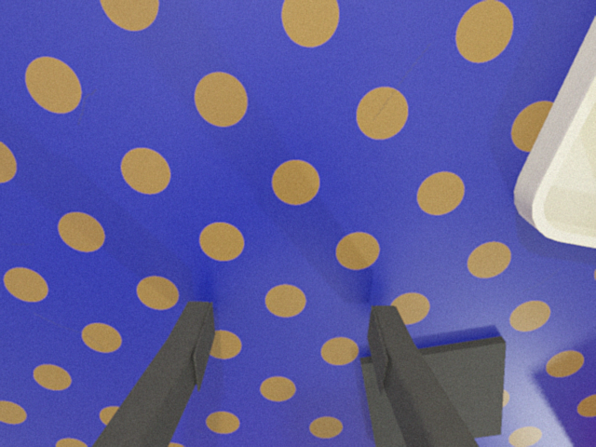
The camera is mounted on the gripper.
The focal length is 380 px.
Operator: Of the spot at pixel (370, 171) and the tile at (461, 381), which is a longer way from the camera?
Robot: The tile at (461, 381)
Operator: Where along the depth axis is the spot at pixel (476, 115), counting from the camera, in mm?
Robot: 130 millimeters
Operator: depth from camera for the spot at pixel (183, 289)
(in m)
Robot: 0.162 meters
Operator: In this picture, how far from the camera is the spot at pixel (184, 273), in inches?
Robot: 6.2 inches
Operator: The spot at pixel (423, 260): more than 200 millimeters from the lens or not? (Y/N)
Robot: N
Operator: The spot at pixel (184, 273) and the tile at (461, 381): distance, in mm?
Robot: 137 millimeters
